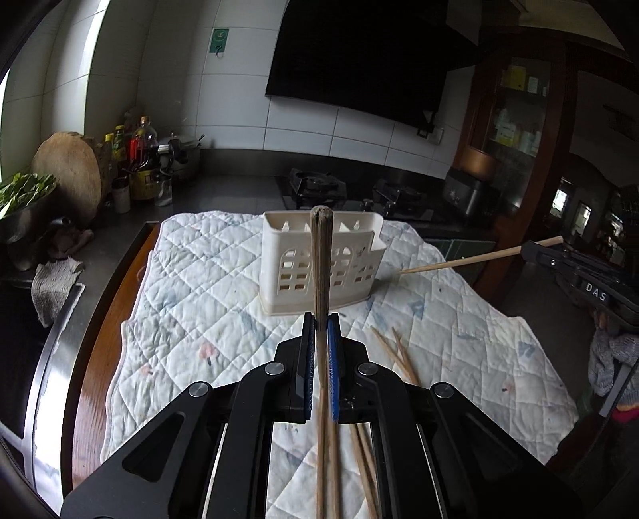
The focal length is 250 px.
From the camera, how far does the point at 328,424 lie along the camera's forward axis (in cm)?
23.0

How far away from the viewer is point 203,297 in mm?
363

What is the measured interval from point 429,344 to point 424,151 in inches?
50.33

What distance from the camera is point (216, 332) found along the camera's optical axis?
0.313 meters

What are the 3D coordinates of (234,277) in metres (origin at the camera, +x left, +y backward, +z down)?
(0.157, -0.420, 0.034)

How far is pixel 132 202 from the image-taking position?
2.068 feet

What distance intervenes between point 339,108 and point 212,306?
3.548 feet

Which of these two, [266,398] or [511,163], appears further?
[511,163]

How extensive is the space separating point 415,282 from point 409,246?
16.9 centimetres

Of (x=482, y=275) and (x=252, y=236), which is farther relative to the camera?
(x=482, y=275)

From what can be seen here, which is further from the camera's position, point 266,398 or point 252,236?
point 252,236

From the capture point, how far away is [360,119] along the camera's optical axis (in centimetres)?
109.1

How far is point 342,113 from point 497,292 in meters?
1.297

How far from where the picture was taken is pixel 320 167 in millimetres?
1162

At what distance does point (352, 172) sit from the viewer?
48.12 inches

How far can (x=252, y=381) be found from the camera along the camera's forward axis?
0.221 feet

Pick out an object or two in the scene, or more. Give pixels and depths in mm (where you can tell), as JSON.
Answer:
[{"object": "quilted cloth", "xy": [200, 288], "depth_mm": 381}, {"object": "wooden chopstick", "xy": [320, 248]}, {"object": "wooden table", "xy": [116, 304], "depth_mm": 306}, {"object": "white slotted utensil holder", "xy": [288, 256], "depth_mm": 313}]

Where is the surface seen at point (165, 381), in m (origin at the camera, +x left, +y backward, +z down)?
(0.190, -0.228, 0.151)
